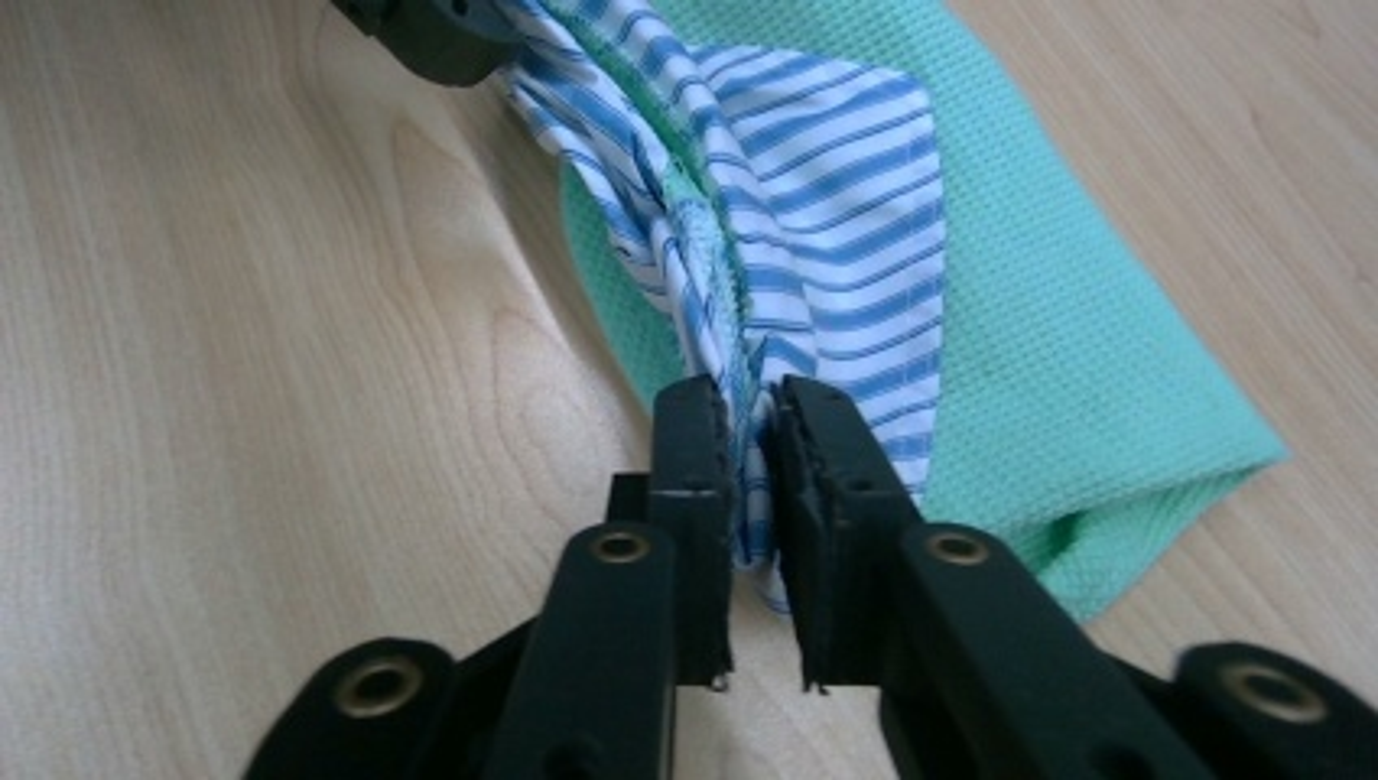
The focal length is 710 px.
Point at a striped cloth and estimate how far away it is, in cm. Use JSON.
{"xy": [768, 245], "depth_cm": 12.6}
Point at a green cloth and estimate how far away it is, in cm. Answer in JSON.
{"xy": [1103, 433], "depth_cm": 13.1}
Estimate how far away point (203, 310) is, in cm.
14.4
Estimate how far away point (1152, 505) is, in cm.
13.3
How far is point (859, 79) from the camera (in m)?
0.160
